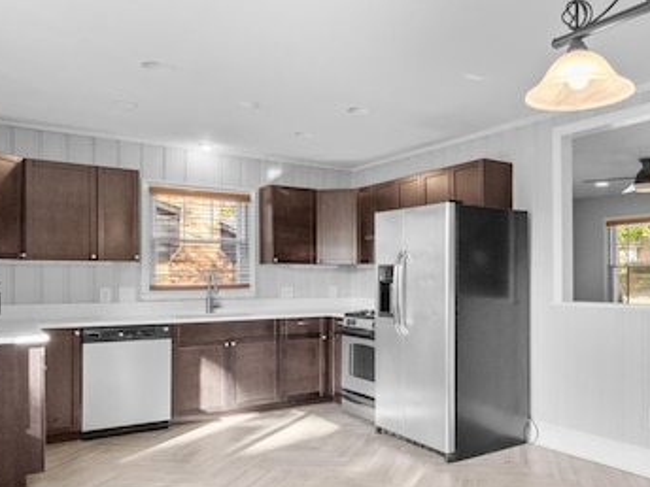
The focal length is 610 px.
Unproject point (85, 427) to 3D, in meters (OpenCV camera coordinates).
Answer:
(-1.74, 1.38, 4.80)

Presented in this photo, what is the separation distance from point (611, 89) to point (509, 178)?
2.71m

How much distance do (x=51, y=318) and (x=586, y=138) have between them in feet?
15.4

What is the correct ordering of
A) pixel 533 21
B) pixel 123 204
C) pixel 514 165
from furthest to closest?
pixel 123 204 → pixel 514 165 → pixel 533 21

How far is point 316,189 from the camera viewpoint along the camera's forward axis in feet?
21.0

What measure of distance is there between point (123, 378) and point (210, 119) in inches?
82.6

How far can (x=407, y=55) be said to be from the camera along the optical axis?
11.4ft

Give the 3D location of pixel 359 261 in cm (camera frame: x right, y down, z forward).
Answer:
(37, 19, 611)

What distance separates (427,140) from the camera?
541cm

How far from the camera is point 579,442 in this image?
3.96m

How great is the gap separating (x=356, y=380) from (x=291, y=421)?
2.11 ft

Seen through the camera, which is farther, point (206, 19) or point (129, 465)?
point (129, 465)

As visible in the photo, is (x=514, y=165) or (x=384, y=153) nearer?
(x=514, y=165)

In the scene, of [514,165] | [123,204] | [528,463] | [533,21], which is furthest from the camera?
[123,204]

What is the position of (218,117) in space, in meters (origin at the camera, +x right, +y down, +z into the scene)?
(-0.78, -0.94, 4.99)

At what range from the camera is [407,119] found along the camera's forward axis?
15.7 feet

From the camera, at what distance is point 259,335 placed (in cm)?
553

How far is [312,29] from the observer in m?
3.23

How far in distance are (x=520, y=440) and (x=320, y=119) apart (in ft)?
9.48

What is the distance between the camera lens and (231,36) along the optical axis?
11.1 feet

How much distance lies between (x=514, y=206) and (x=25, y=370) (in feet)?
11.3

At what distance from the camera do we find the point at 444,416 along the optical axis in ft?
13.2

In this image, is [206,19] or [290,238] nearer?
[206,19]
